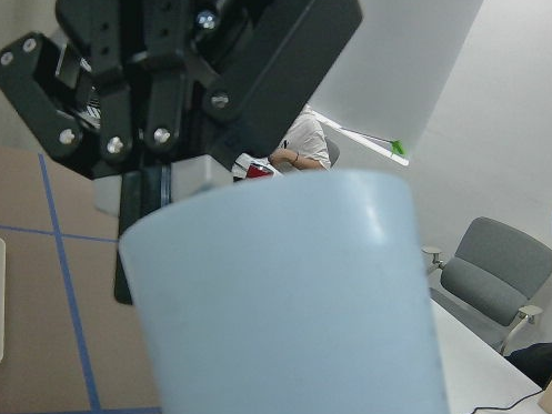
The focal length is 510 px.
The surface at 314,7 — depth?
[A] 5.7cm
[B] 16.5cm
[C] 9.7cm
B

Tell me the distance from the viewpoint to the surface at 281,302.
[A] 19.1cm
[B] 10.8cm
B

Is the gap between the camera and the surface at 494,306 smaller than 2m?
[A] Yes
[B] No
B

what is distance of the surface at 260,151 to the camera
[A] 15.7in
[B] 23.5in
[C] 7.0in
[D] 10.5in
C

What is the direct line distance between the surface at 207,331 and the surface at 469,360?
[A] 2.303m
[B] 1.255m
B

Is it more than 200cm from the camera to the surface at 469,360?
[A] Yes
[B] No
B

